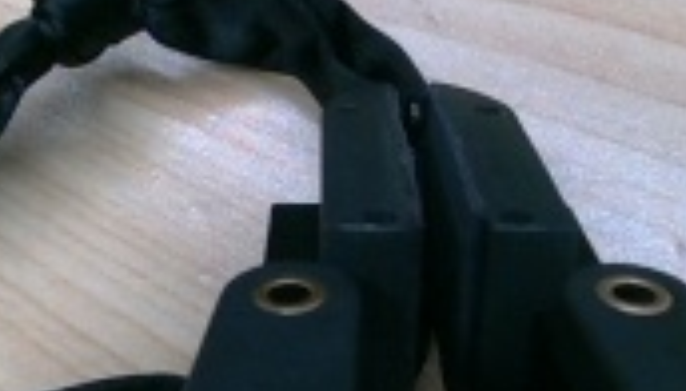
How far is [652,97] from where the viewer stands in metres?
0.120

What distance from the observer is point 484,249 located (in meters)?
0.074

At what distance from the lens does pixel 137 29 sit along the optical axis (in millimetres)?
103

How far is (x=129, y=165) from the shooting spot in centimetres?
12.0

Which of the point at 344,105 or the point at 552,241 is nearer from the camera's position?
the point at 552,241

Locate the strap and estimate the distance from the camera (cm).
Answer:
(253, 17), 10.1 cm

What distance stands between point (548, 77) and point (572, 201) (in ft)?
0.062

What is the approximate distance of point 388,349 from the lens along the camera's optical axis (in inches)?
3.03

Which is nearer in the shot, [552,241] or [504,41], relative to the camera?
[552,241]

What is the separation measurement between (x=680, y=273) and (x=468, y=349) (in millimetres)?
45

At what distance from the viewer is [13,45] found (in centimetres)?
9.6

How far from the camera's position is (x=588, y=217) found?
0.373ft

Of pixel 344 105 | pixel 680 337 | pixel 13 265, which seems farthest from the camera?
pixel 13 265

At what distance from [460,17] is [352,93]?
0.037m

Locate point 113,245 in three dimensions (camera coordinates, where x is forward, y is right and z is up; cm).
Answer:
(11.5, -3.0, -0.6)

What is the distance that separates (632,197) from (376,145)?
45 mm

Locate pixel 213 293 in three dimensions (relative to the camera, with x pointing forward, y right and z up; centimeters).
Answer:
(11.2, -1.7, -1.2)

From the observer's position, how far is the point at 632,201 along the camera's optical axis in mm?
114
